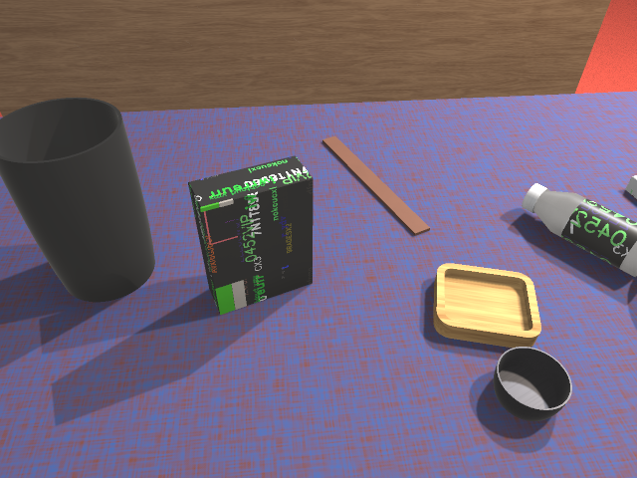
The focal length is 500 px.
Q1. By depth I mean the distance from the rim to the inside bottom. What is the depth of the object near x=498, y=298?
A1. 0.4 inches

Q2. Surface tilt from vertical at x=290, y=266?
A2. 0 degrees

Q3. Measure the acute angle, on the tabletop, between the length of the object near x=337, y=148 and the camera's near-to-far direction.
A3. 29 degrees

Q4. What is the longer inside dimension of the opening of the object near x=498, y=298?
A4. 2.9 inches

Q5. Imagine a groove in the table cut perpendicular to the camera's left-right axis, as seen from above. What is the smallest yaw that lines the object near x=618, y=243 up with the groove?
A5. 43 degrees

